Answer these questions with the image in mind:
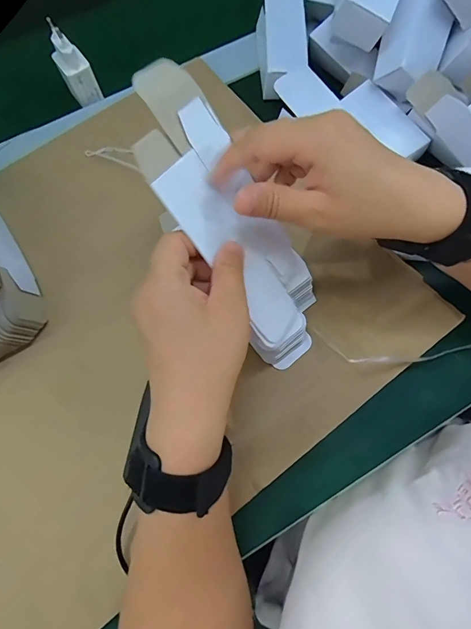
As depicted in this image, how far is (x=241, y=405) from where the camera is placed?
0.30 metres

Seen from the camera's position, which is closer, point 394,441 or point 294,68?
point 394,441

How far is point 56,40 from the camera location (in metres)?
0.36

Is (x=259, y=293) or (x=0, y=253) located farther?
(x=0, y=253)

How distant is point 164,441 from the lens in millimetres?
200

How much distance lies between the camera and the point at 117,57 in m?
0.53

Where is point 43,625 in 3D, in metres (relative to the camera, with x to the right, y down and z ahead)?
(-0.179, 0.292, 0.350)

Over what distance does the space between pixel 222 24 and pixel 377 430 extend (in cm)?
53.7

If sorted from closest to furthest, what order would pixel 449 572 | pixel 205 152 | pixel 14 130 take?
pixel 449 572 < pixel 205 152 < pixel 14 130

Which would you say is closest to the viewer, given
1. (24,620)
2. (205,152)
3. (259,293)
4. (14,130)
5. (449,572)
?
(449,572)

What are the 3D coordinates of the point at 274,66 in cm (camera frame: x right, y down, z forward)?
(4.0, -25.3, 36.5)

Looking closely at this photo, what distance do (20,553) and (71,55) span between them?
1.662 ft

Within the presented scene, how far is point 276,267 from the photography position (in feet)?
0.87

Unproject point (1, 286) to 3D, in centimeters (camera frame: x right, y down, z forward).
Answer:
(-18.6, -2.2, 29.3)

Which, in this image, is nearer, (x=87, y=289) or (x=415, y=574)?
(x=415, y=574)

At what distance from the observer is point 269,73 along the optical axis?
0.36m

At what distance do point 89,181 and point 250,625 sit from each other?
0.46m

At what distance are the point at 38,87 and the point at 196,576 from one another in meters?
0.50

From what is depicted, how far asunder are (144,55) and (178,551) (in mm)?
615

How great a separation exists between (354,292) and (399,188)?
5.48 inches

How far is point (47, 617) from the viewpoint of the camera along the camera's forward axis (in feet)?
1.17

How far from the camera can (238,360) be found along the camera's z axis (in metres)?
0.21

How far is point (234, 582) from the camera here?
0.25 meters
